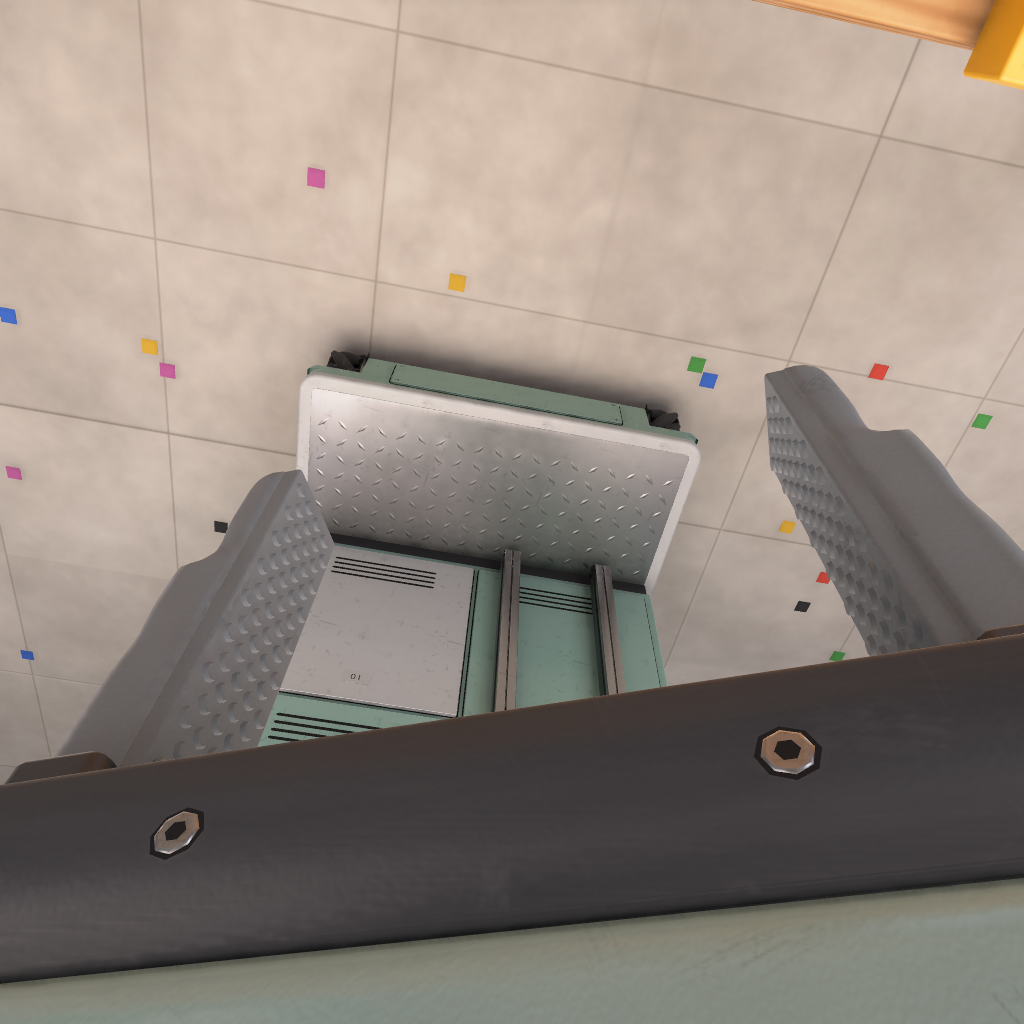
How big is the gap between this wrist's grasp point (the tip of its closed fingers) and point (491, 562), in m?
1.043

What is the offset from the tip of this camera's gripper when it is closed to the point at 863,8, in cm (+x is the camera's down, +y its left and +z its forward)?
(-21.2, -15.0, 18.3)

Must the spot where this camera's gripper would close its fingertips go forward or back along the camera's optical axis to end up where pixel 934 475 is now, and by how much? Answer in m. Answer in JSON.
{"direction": "back", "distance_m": 0.051}

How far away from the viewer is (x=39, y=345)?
119.9 cm

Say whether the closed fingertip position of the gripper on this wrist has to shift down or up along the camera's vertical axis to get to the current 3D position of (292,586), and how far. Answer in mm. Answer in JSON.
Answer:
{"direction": "down", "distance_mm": 23}

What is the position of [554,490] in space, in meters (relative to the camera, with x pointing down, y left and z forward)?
(-0.032, -0.063, 1.127)

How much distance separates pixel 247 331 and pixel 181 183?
0.718 ft

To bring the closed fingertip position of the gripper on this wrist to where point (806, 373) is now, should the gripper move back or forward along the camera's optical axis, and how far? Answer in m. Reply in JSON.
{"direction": "back", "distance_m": 0.018}

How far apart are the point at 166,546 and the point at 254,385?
1.286 ft

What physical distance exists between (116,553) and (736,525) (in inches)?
44.68

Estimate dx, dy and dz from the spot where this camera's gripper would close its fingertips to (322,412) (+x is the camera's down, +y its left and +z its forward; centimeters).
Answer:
(-13.0, 27.0, 91.7)

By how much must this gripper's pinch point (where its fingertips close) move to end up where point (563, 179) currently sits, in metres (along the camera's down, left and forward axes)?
(-0.446, -0.066, 0.892)

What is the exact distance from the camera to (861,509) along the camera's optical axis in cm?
10.0

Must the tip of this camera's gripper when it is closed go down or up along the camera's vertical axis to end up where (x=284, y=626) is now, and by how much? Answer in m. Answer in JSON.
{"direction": "down", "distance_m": 0.029}

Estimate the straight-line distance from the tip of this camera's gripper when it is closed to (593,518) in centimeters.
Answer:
100.7

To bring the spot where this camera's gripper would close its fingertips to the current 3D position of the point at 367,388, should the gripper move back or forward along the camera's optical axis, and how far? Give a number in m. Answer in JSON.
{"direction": "forward", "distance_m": 0.896}

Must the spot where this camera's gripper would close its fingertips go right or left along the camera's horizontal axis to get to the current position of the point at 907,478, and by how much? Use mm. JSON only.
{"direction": "right", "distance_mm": 49}

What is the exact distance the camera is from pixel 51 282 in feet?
3.752

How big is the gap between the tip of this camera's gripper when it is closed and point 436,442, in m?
0.948

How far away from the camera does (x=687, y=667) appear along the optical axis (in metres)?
1.530
